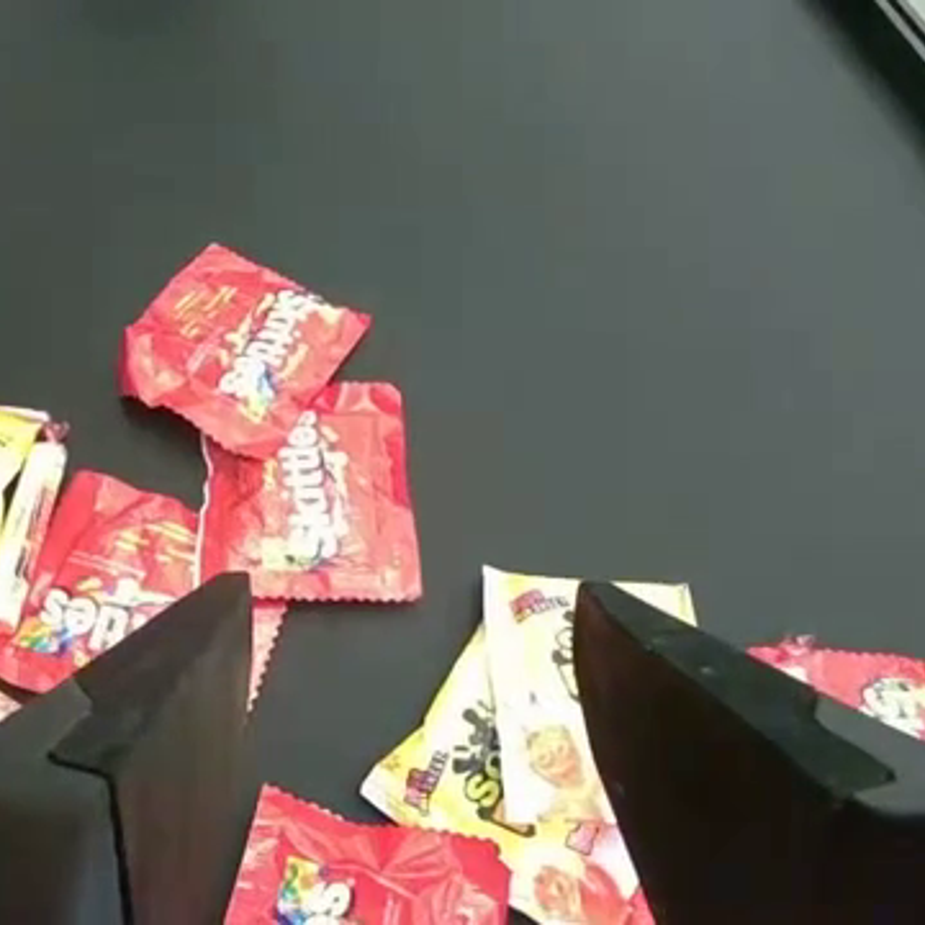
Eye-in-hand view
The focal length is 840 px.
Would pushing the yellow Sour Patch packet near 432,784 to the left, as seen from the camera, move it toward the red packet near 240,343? yes
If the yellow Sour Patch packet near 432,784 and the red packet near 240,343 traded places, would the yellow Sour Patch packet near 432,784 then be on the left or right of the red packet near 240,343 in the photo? left
